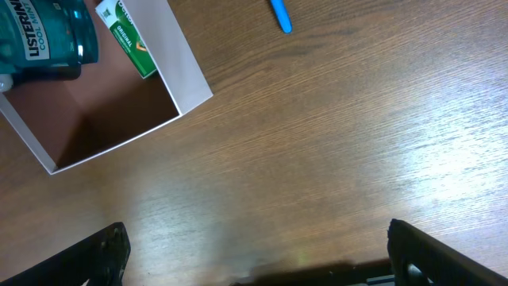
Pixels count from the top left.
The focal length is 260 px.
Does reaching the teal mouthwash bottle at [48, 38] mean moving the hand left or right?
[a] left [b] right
[a] left
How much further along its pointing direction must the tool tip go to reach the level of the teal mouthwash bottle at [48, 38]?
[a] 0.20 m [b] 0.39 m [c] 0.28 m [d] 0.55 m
[a] 0.20 m
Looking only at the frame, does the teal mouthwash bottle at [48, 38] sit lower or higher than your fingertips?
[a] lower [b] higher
[b] higher
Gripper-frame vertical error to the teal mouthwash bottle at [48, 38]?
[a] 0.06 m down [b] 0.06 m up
[b] 0.06 m up
